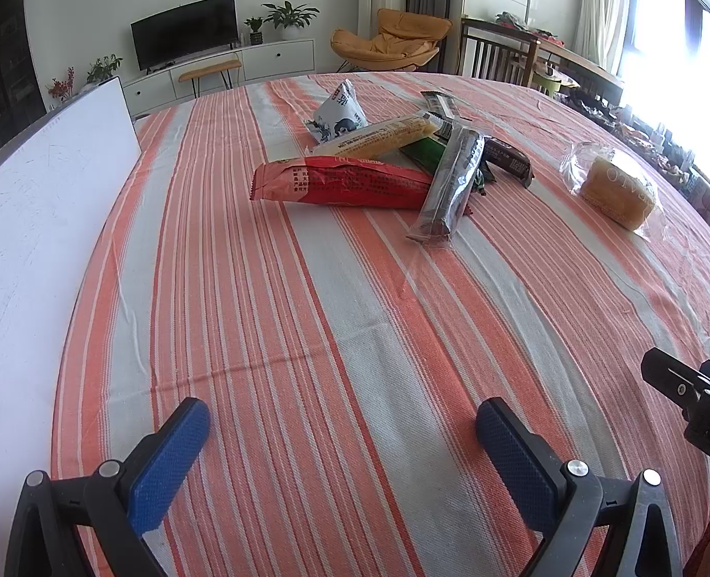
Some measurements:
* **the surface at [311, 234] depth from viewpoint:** 171 millimeters
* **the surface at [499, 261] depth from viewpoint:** 164 millimeters
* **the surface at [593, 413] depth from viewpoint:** 106 millimeters
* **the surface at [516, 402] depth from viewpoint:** 112 millimeters
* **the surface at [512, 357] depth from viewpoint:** 126 millimeters
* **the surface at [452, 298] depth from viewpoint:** 146 millimeters
